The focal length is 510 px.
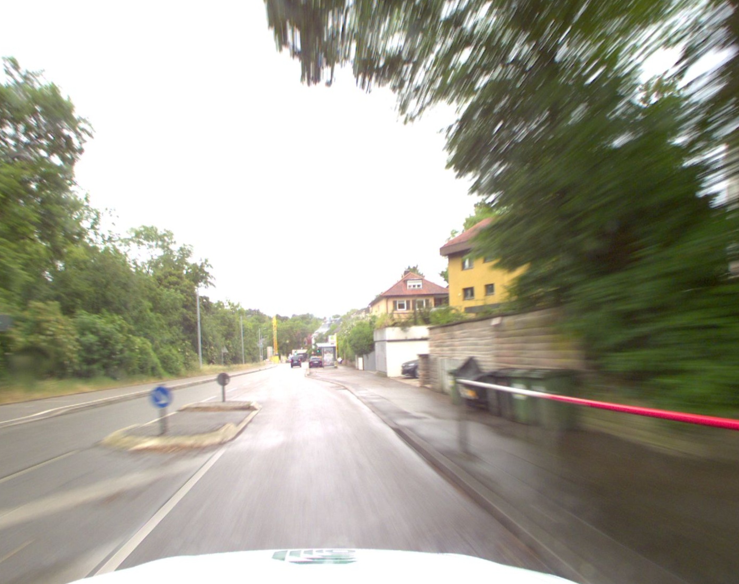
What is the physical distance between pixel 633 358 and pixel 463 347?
8704 millimetres

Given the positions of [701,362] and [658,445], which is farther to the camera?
[658,445]

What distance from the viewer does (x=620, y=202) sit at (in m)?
7.57

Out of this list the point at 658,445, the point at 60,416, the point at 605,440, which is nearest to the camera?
the point at 658,445

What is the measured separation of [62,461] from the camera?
22.4 ft

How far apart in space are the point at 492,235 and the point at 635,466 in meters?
6.22

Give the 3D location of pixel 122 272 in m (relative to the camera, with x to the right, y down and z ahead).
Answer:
(-21.90, -1.69, 43.30)

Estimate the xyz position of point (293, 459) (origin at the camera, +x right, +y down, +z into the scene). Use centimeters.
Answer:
(-114, 240, 712)

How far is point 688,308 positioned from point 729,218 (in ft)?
3.83

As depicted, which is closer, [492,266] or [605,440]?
[605,440]

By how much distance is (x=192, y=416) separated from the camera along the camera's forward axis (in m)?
12.4

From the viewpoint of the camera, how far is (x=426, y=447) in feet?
25.1

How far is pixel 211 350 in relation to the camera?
6038cm

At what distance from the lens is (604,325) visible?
26.0 ft

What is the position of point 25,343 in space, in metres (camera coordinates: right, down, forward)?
(-15.32, 2.19, 20.90)

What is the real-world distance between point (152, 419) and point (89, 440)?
3.09 meters

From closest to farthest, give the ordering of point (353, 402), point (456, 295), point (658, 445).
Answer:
point (658, 445) → point (353, 402) → point (456, 295)

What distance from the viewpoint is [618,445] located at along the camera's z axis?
7.49m

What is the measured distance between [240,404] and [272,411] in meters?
1.15

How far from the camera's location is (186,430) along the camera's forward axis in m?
8.86

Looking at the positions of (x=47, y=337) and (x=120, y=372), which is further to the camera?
(x=120, y=372)

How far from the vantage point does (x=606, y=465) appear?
619 centimetres

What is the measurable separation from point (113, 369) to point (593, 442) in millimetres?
26416
